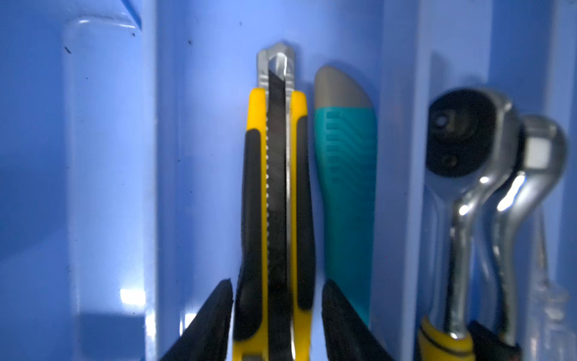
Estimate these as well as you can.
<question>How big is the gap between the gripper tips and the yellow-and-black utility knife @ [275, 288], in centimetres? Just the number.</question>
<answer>0.1</answer>
